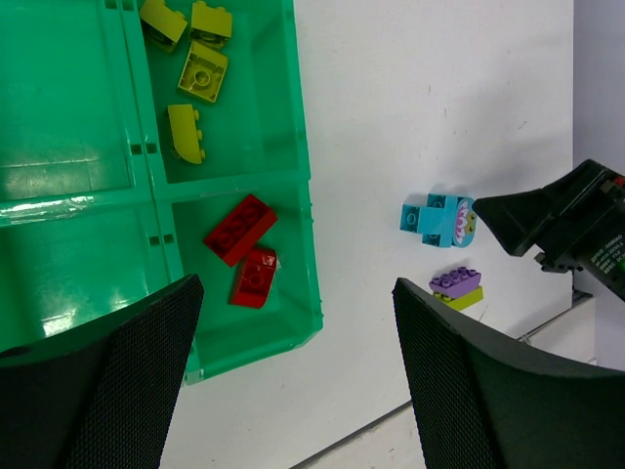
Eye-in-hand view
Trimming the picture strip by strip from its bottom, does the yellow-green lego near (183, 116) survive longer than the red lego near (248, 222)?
yes
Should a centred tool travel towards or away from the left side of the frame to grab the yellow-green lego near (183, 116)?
towards
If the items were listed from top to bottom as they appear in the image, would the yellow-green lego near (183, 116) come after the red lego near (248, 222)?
no
